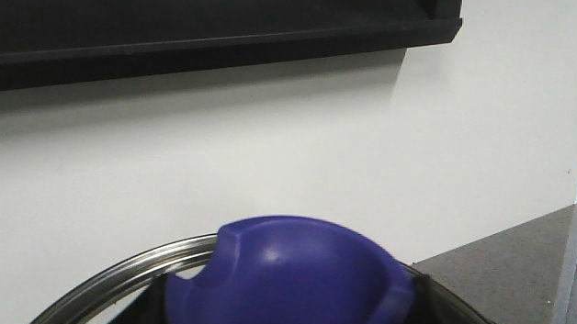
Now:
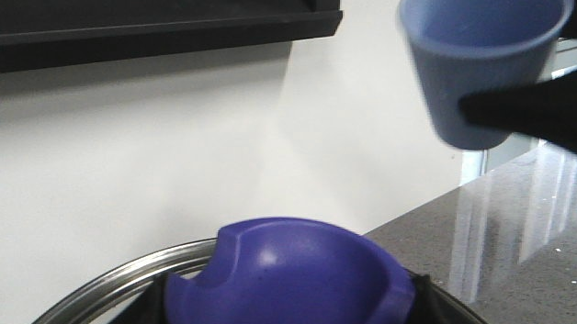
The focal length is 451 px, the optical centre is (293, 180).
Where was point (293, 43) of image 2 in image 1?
[407, 50]
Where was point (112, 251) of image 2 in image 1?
hidden
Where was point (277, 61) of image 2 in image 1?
[390, 68]
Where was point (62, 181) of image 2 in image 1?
[195, 169]
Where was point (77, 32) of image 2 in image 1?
[223, 40]
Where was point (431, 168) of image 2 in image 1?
[543, 182]
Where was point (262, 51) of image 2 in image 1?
[376, 57]
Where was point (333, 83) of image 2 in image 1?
[443, 89]
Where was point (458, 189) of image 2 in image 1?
[573, 206]
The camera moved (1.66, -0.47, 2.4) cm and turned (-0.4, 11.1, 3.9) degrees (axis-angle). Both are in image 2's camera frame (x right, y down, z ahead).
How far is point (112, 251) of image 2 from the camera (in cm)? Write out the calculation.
Same point in image 1: hidden, so can't triangulate
Depth ≈ 42.5 cm
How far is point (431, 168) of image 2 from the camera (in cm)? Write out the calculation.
Same point in image 1: (543, 182)
Lens distortion: small
With the camera's turn undone = (543, 182) rotated by (0.4, -11.1, -3.9) degrees = (438, 166)
Disparity in x = 438 - 431 = 7 px, too small to triangulate
Depth ≈ 75.6 cm
